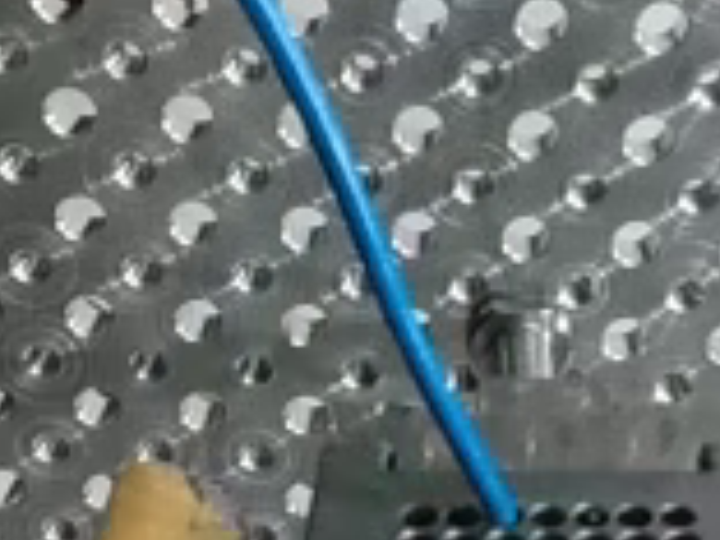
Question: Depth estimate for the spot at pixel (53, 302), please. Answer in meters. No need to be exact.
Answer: 0.26 m.

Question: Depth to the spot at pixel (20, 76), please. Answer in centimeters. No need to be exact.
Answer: Estimated at 24 cm.

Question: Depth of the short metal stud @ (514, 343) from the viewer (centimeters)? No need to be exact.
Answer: Close to 25 cm.

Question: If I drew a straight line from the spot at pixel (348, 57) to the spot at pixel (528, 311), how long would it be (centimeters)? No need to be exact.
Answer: Approximately 6 cm.

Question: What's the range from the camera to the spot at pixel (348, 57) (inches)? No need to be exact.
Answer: The camera is 9 in from the spot at pixel (348, 57).

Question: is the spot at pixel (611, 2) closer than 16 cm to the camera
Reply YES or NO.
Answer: NO.

